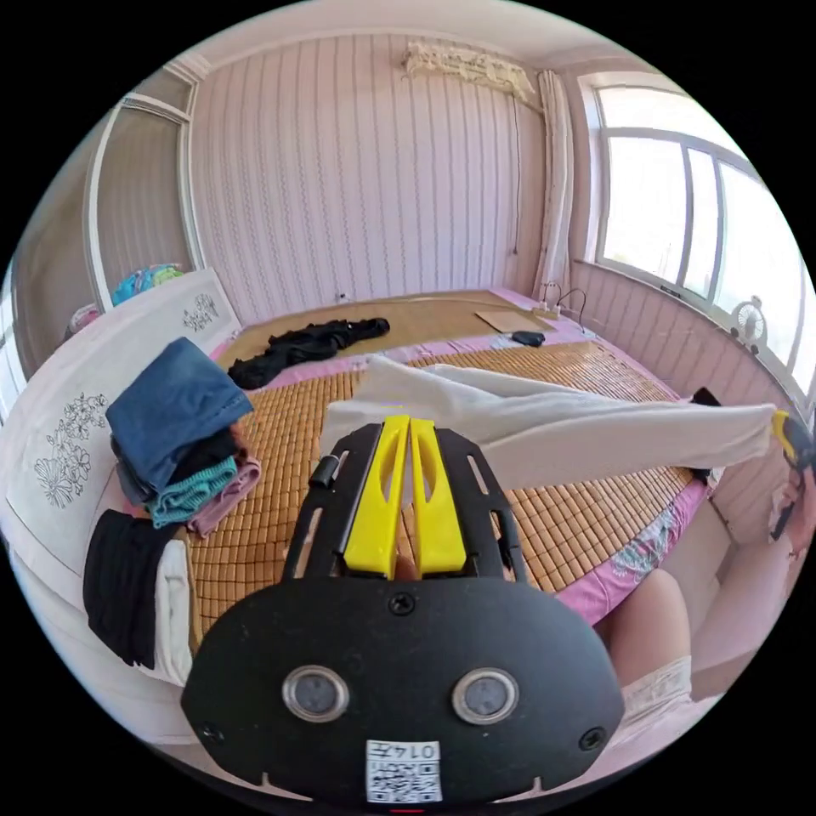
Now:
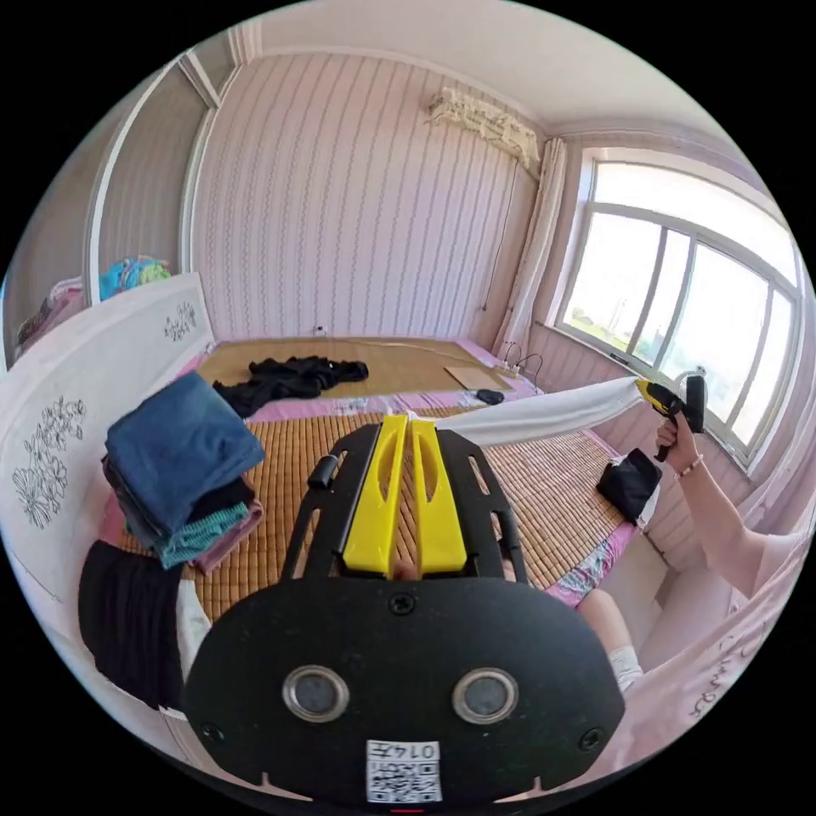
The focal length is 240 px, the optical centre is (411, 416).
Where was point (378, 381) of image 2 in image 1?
[400, 334]
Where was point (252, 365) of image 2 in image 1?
[272, 338]
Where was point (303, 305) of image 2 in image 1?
[322, 277]
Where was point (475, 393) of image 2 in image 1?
[510, 336]
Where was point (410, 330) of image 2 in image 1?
[438, 284]
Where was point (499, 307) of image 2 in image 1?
[532, 249]
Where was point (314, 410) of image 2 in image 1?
[329, 370]
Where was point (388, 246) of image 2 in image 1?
[397, 202]
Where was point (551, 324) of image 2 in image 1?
[591, 260]
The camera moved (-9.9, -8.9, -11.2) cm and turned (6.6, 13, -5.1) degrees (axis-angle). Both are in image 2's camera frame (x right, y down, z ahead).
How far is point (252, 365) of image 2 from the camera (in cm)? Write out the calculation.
Match in image 1: (272, 338)
Lens distortion: too large to triangulate
Depth ≈ 100.6 cm
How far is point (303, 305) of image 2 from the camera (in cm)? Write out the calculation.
Match in image 1: (322, 277)
Lens distortion: too large to triangulate
Depth ≈ 148.4 cm
